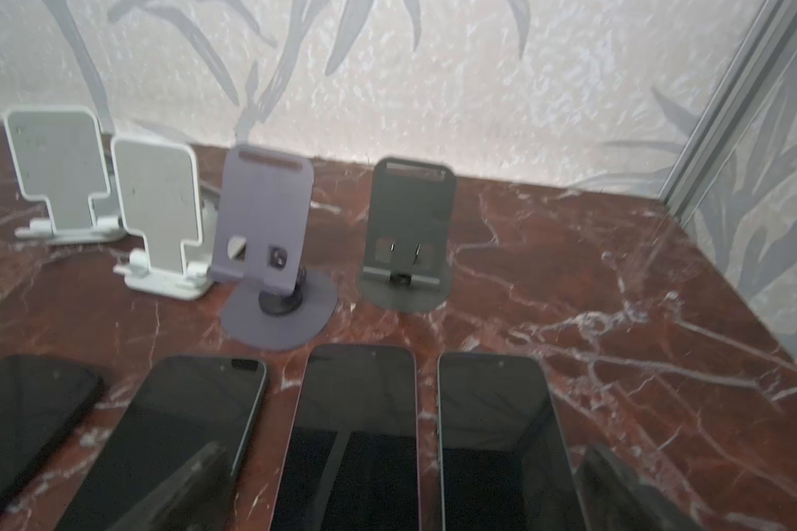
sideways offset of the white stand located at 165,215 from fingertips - 0.170 m left
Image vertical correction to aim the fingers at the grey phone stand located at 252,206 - Up
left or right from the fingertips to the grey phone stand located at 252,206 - Left
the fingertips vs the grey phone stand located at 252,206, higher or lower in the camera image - Lower
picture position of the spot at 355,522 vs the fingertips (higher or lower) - Lower
